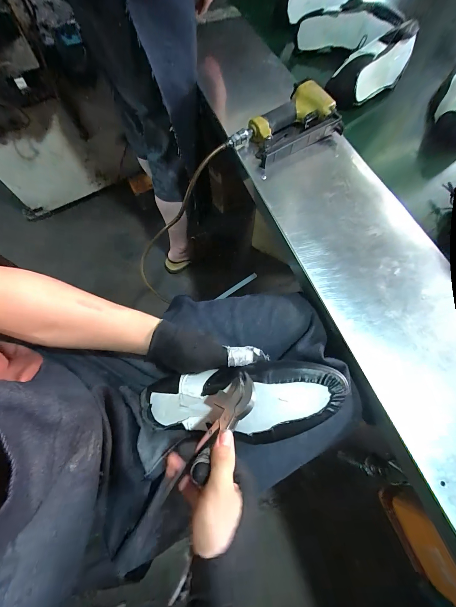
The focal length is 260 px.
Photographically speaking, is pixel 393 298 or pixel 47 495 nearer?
pixel 47 495

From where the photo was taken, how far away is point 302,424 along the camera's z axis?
30.2 cm

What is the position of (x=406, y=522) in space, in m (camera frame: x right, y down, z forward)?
(0.484, 0.593, 0.704)

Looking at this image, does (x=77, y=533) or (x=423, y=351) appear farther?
(x=423, y=351)

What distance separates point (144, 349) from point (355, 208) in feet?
1.400

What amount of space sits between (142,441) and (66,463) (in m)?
0.098

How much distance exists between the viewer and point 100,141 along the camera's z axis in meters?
1.097

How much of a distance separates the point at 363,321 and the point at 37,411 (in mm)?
408

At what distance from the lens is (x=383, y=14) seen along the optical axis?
651 millimetres

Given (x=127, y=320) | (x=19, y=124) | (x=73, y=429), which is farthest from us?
(x=19, y=124)

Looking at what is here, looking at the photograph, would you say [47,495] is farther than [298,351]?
No

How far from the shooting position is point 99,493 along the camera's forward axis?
0.311 meters

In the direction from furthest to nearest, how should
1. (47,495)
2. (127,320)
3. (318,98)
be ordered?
(318,98) > (127,320) > (47,495)

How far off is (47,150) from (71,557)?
4.357ft

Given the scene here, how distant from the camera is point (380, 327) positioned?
381 mm

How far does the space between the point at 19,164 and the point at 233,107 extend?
2.895ft

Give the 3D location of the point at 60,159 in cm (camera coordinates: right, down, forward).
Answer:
(-72.8, -62.9, 113.4)

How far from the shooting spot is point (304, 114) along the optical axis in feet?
1.746

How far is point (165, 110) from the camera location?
2.159 feet

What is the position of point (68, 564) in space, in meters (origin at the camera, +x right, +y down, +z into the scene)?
(-0.163, 0.268, 0.266)

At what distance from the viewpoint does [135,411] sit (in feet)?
1.214

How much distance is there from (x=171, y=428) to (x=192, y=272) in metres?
0.966

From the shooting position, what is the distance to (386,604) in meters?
0.739
